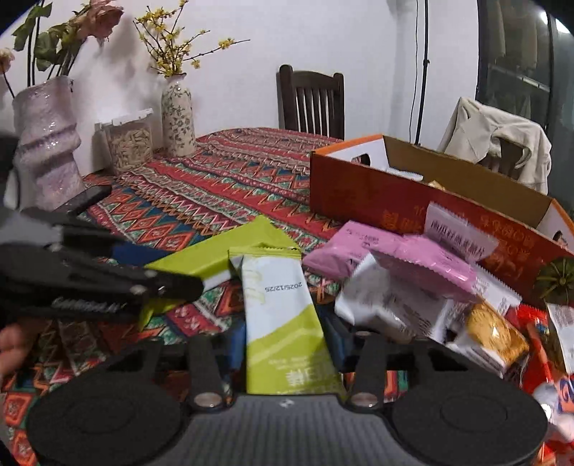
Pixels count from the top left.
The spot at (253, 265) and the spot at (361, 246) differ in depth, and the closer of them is the spot at (253, 265).
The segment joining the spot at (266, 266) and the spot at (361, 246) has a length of 8.3 cm.
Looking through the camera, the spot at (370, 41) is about 106.4 cm away.
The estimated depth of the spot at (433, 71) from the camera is 121.1 cm.
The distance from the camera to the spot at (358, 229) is 23.0 cm.
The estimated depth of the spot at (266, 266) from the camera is 17.0 cm.
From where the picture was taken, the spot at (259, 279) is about 15.8 cm away.
